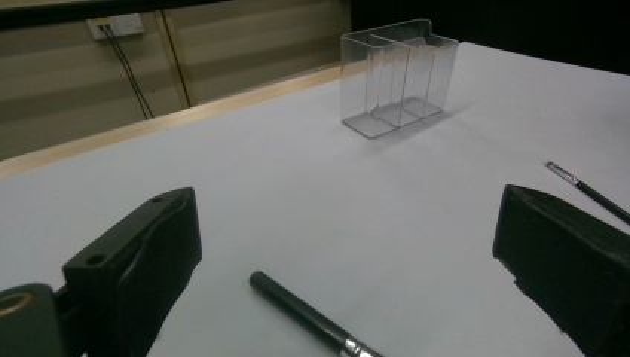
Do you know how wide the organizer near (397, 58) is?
The organizer near (397, 58): about 13.0 cm.

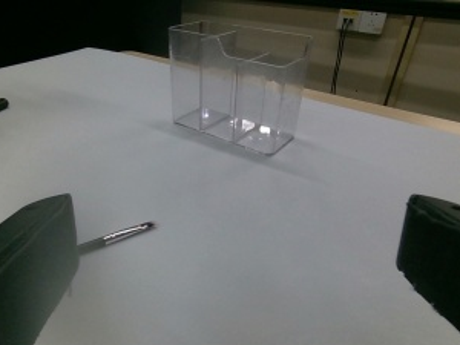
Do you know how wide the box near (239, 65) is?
The box near (239, 65): about 12.9 cm.

